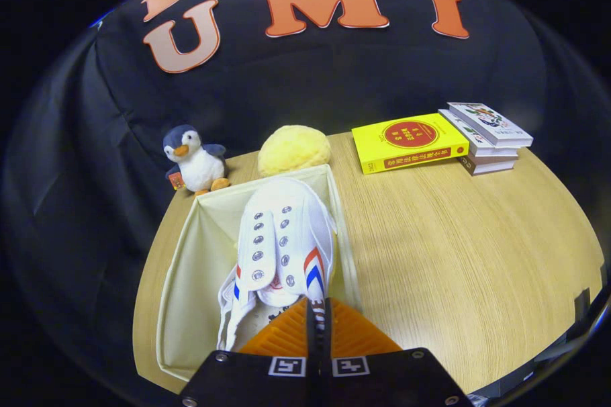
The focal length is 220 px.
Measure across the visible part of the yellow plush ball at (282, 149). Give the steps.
True size ≈ 15.2 cm
Edge pixels: (258, 155), (327, 139)
Size in pixels = √((327 − 258)² + (155 − 139)²) = 71 px
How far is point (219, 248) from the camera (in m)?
0.31
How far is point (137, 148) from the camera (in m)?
0.68
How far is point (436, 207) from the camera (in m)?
0.37
